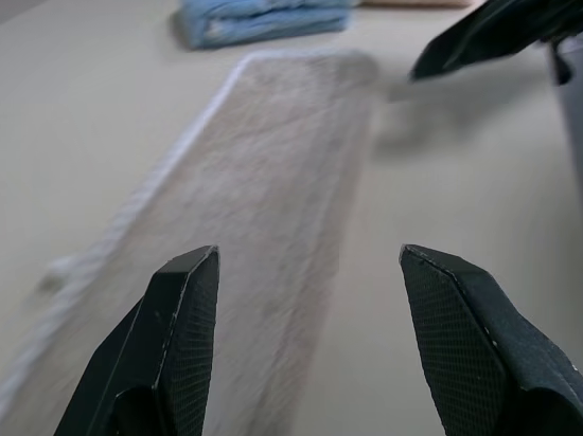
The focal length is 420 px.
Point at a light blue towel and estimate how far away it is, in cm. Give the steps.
Pixel: (232, 5)
Endpoints: (181, 8), (349, 8)
Size in the image = 349 - 181 = 168 px
True size ≈ 15.8 cm
Distance from the camera = focal length · true size / size in the image = 420 · 15.8 / 168 = 39.5 cm
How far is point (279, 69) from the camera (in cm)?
34.9
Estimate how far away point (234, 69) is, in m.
0.356
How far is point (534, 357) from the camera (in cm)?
6.1
